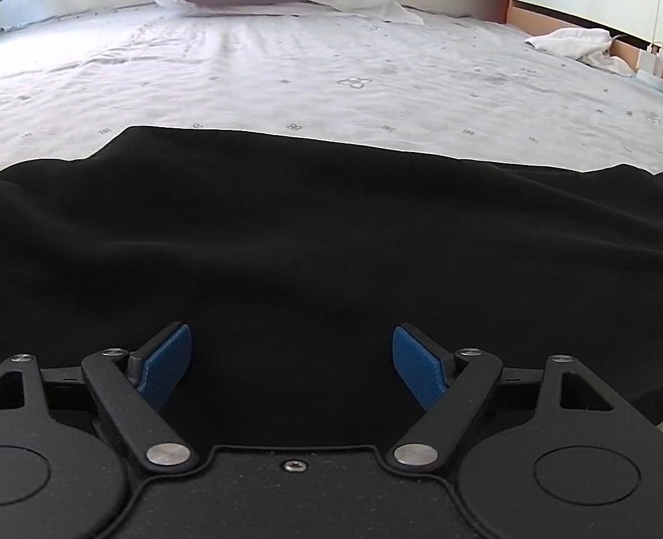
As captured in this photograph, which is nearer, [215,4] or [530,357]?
[530,357]

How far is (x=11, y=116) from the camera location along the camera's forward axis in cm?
35.2

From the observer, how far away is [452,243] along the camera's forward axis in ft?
0.726

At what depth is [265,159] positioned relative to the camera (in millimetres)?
248

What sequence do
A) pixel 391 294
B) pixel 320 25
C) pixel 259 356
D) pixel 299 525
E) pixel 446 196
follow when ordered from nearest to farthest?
pixel 299 525 < pixel 259 356 < pixel 391 294 < pixel 446 196 < pixel 320 25

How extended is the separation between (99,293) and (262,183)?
11.2cm

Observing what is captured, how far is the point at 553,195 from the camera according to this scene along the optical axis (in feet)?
0.848

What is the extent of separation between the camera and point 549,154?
37.2 cm

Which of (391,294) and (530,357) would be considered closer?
(530,357)

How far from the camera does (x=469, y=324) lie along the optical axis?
0.183 meters

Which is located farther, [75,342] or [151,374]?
[75,342]

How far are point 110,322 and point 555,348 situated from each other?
196 mm

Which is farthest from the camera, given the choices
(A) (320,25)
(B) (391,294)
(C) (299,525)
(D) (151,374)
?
(A) (320,25)

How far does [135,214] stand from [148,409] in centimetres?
16.1

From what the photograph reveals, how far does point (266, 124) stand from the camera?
35.0cm

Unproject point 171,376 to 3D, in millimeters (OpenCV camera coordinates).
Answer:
(-47, 33, 118)

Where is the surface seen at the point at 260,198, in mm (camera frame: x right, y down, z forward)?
(-39, -39, 228)

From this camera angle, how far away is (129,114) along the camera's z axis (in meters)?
0.354

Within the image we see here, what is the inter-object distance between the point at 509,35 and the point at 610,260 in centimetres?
120.7

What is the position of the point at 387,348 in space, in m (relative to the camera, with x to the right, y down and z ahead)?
(0.023, 0.032, 0.169)

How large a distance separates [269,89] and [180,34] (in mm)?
485

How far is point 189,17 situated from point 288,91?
783mm

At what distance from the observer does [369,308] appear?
18.4 cm
